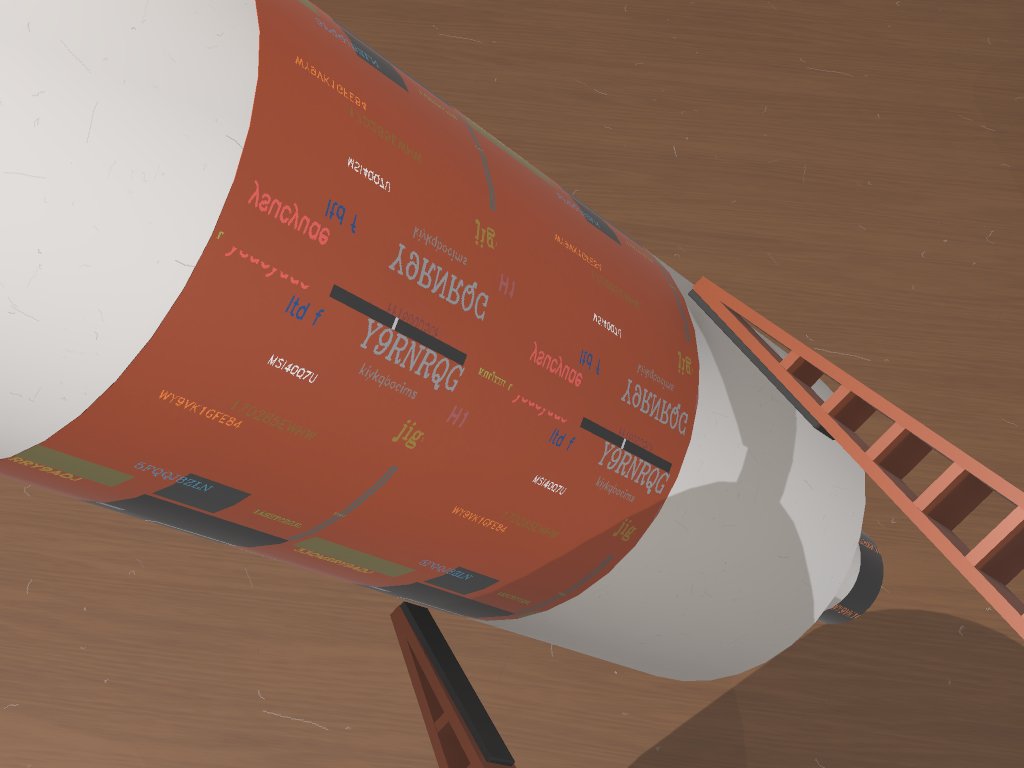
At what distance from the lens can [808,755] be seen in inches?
18.42

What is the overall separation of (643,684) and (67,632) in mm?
212

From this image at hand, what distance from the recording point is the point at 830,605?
1.235 ft

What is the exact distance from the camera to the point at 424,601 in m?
0.258

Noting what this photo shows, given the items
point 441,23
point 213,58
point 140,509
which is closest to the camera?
point 213,58

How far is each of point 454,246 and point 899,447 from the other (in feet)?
0.275

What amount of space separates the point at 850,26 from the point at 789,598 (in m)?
0.514

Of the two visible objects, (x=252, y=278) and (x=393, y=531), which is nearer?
(x=252, y=278)

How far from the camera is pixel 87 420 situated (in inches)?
7.00

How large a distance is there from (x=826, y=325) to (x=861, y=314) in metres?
0.018

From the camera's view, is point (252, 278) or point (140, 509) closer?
point (252, 278)

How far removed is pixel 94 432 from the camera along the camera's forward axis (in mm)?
181

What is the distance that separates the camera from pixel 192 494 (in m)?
0.200

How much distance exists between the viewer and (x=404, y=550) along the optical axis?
0.229 metres

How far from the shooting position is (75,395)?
6.84 inches

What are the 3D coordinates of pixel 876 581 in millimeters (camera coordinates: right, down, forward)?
(105, 57, 386)

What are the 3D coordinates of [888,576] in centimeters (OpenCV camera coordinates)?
(14.5, 7.4, 51.4)

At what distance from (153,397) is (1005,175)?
57.2cm

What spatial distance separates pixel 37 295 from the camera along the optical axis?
0.161 m

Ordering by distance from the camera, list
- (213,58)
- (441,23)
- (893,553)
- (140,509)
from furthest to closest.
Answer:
1. (441,23)
2. (893,553)
3. (140,509)
4. (213,58)

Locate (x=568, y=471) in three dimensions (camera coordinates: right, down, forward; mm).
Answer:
(10, 15, 233)
